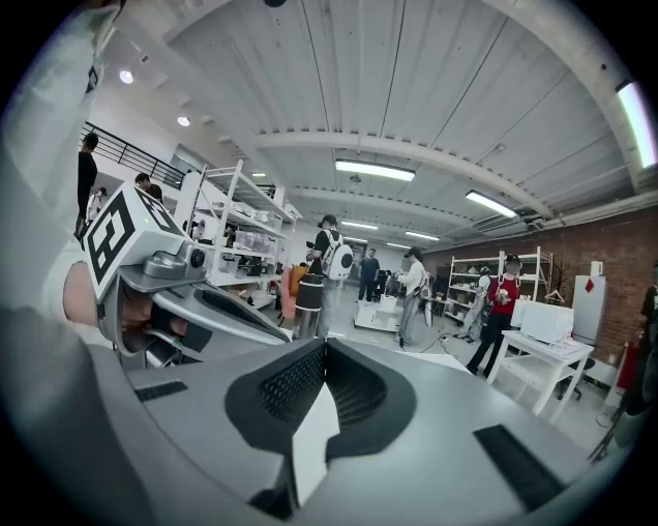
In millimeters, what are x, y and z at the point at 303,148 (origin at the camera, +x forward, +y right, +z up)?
(2370, -442, 2019)

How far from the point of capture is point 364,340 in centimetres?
233.8

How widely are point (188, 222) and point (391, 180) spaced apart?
3530 mm

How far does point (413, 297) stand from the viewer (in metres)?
2.333

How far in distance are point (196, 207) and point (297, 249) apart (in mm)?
4321

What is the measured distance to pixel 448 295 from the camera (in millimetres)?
4529

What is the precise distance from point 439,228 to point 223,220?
19.574 feet

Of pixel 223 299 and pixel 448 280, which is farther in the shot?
pixel 448 280

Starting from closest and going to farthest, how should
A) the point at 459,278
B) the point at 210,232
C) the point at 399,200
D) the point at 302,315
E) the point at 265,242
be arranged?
the point at 302,315 < the point at 265,242 < the point at 399,200 < the point at 459,278 < the point at 210,232

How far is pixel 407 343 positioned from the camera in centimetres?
228.0

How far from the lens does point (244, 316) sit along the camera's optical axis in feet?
0.427

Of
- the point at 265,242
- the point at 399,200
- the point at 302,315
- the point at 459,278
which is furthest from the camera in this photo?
the point at 459,278

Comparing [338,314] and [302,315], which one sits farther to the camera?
[338,314]

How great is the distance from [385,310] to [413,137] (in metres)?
2.796

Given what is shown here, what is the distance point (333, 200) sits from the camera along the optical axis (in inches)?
171.83

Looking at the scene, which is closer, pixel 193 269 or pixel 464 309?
pixel 193 269

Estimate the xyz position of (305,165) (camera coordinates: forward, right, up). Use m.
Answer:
(2.907, -0.479, 2.033)

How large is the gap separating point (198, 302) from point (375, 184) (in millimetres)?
3754

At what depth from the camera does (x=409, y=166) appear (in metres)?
2.285

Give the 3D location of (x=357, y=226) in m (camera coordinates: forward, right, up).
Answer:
(5.400, 1.009, 1.303)

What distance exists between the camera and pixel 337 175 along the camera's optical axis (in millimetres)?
3125

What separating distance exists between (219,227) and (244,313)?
168.7 cm

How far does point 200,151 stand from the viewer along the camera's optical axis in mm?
4831
